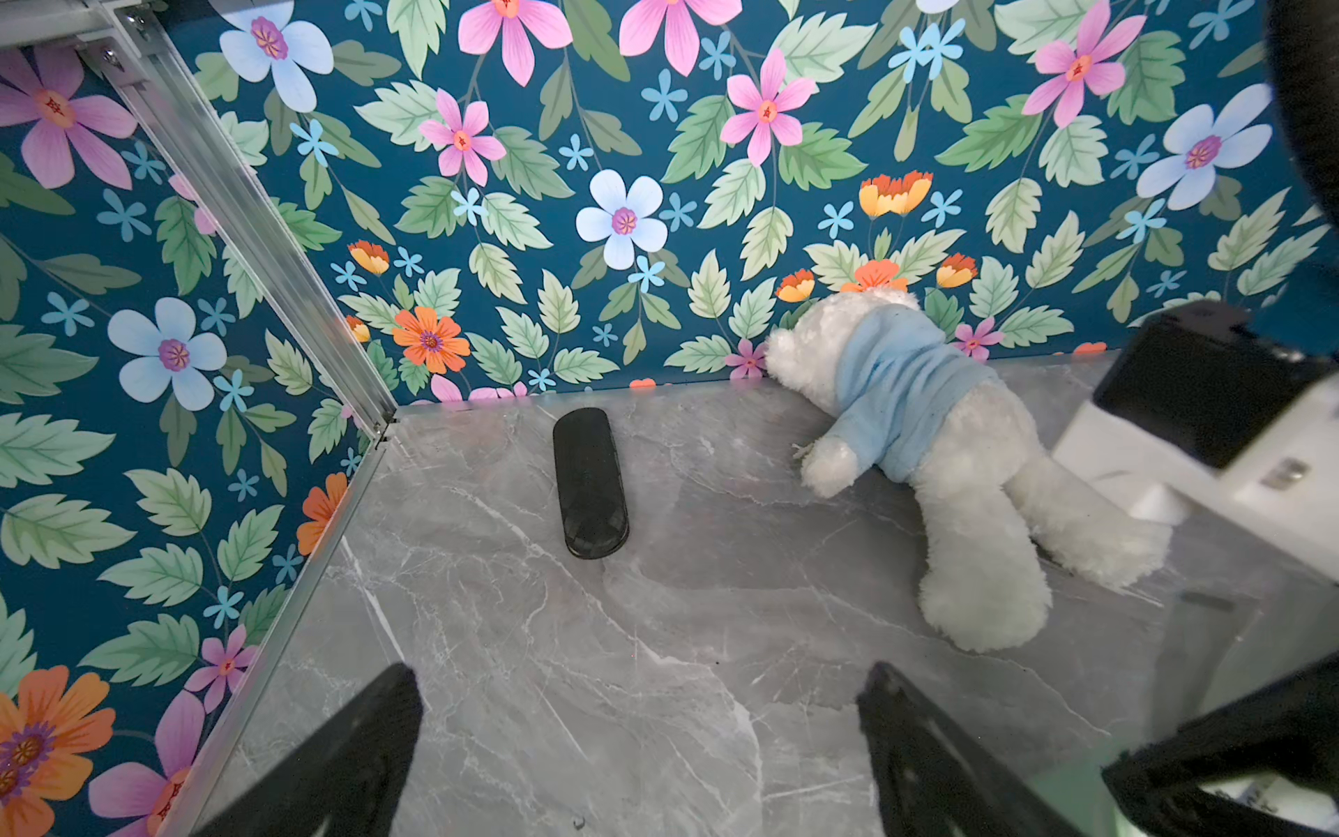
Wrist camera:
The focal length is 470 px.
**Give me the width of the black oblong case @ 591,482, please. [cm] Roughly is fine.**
6 centimetres

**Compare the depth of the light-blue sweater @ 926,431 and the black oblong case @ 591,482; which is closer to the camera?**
The light-blue sweater

